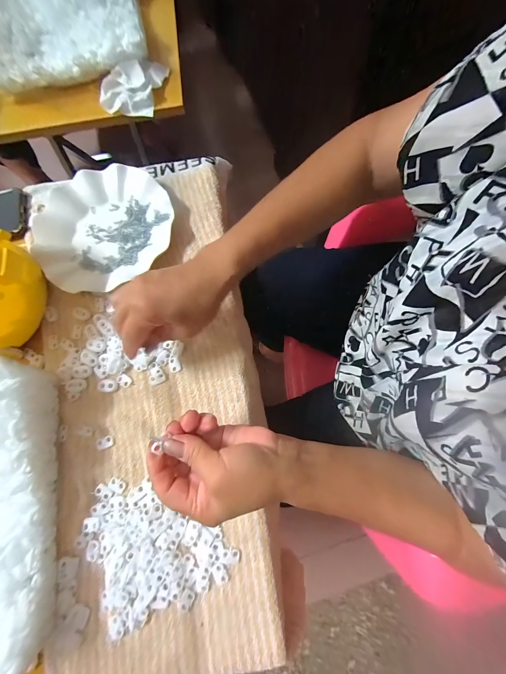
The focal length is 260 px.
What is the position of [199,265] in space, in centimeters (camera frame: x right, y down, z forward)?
(-4.8, -6.4, 23.6)

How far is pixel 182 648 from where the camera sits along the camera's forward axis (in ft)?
0.823

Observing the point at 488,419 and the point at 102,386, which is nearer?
the point at 488,419

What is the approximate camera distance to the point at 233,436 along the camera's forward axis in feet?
0.767

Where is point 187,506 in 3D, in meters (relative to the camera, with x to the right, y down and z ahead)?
(-0.052, 0.135, 0.207)

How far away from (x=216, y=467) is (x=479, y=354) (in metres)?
0.196

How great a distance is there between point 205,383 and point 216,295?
12.4 cm

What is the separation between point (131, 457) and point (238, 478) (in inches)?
6.55

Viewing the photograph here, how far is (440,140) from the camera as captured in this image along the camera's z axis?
0.640 feet

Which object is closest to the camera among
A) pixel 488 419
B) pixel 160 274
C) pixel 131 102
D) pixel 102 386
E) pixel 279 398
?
pixel 488 419

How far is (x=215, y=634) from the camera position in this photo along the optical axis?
25.2cm

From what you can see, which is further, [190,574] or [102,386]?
[102,386]

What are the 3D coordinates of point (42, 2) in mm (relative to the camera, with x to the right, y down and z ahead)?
(-357, -569, 444)

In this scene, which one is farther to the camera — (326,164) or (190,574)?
(190,574)

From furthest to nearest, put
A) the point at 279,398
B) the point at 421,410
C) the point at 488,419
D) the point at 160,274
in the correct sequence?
the point at 279,398 > the point at 160,274 > the point at 421,410 > the point at 488,419

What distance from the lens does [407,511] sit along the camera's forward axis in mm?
234

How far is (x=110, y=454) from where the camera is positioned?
29.6cm

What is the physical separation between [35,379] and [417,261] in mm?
380

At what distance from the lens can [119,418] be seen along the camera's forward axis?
305mm

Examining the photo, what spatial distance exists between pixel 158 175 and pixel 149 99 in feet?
0.475

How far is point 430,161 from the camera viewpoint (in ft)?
0.683

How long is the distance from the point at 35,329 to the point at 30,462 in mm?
164

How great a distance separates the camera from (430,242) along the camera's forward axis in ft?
0.664
